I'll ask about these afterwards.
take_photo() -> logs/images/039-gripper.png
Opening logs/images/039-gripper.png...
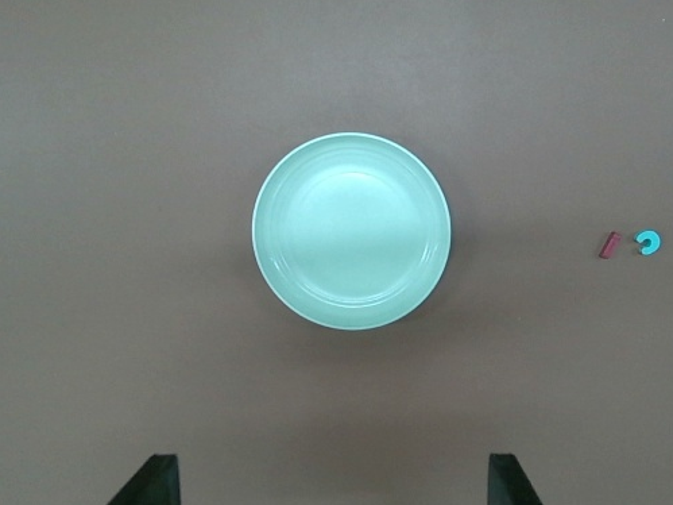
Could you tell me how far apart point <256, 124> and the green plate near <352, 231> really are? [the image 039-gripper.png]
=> 14 centimetres
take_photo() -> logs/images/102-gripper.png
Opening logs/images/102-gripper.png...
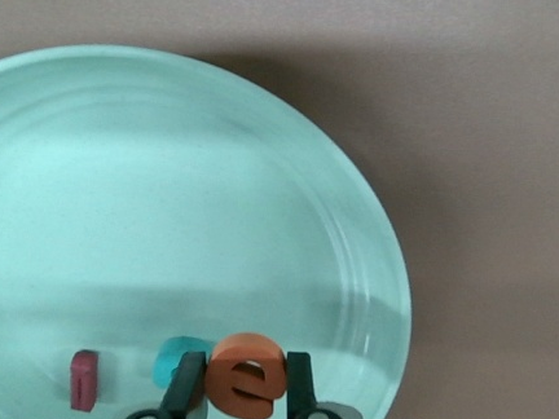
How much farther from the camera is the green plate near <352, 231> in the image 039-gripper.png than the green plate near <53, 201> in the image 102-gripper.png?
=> 36 centimetres
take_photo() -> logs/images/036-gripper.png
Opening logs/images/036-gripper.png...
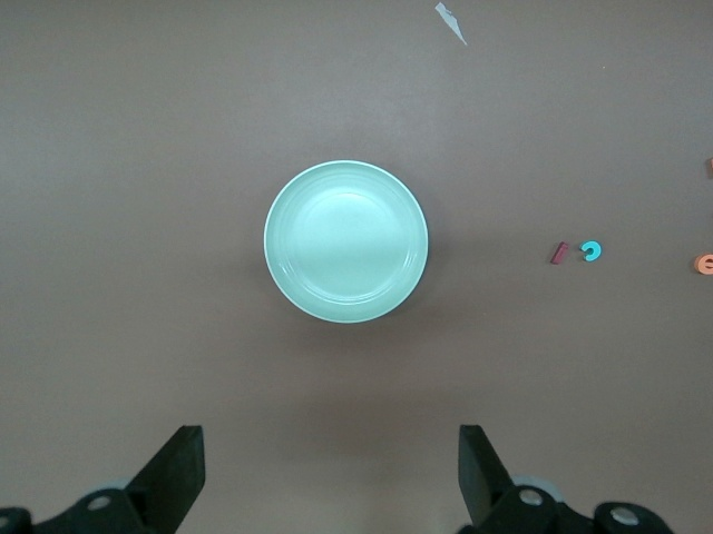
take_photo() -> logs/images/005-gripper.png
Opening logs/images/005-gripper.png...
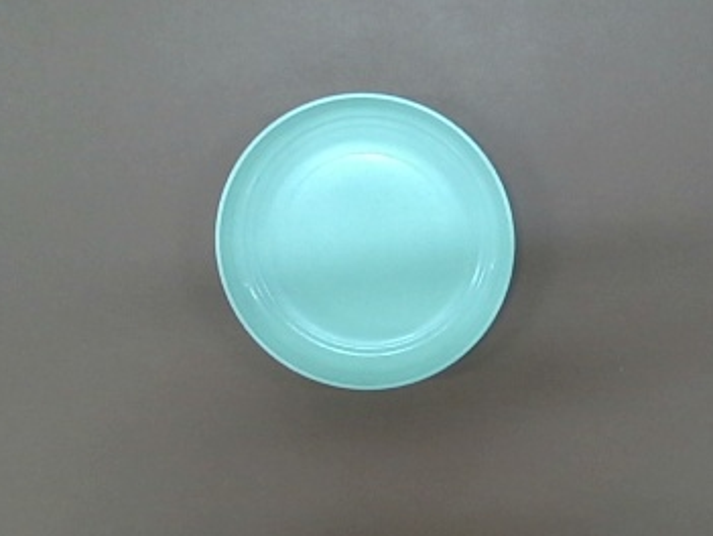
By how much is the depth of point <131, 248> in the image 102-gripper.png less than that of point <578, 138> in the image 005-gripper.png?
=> 33 centimetres
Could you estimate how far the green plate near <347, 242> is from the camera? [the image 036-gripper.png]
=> 54 centimetres
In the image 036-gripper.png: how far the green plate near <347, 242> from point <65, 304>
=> 39 centimetres
